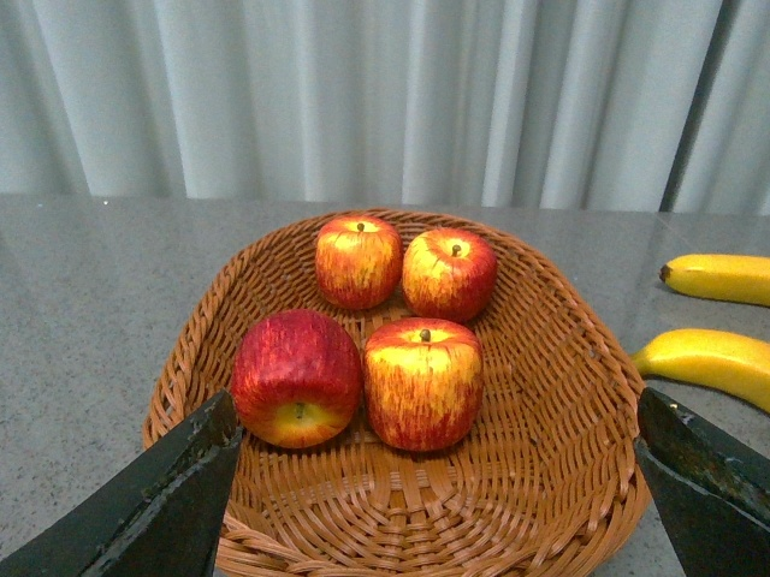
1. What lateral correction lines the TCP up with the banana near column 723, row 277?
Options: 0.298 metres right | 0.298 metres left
0.298 metres right
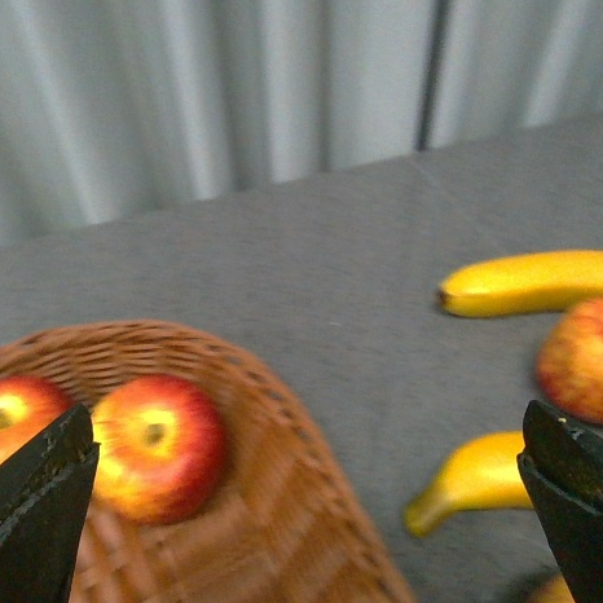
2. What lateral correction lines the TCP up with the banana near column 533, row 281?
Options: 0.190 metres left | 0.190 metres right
0.190 metres right
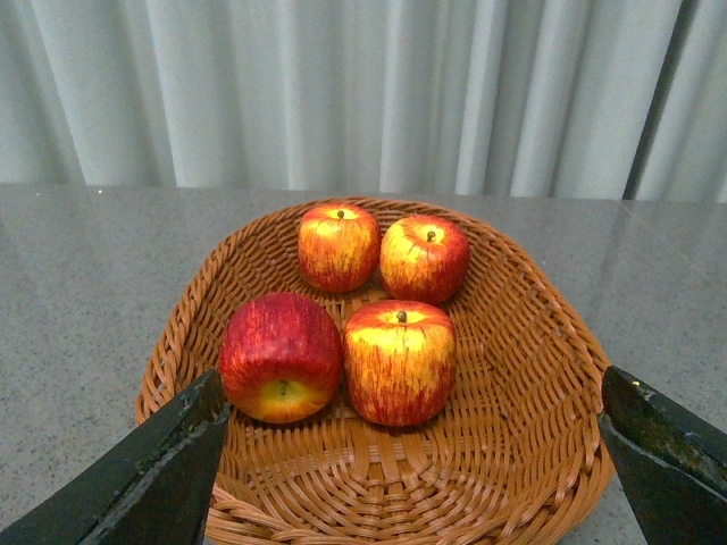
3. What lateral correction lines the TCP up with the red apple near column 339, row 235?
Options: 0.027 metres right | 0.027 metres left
0.027 metres left
